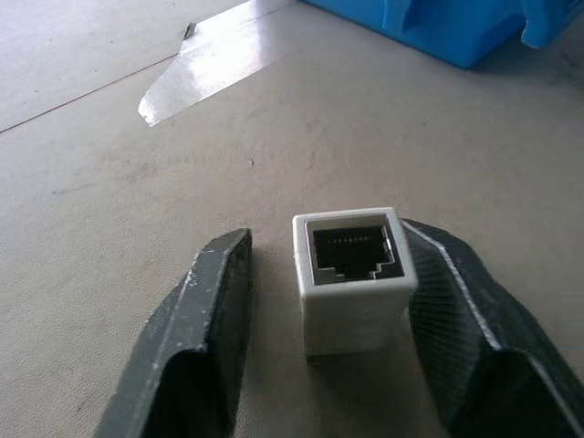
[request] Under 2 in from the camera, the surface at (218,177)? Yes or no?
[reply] No
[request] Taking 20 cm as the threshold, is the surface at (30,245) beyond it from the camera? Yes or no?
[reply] No
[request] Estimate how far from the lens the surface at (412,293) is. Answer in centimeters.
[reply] Approx. 7.1 cm
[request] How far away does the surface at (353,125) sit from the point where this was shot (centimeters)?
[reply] Approx. 13.9 cm
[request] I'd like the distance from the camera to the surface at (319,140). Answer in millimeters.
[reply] Approx. 135 mm
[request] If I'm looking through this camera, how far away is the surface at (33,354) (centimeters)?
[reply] Approx. 9.1 cm
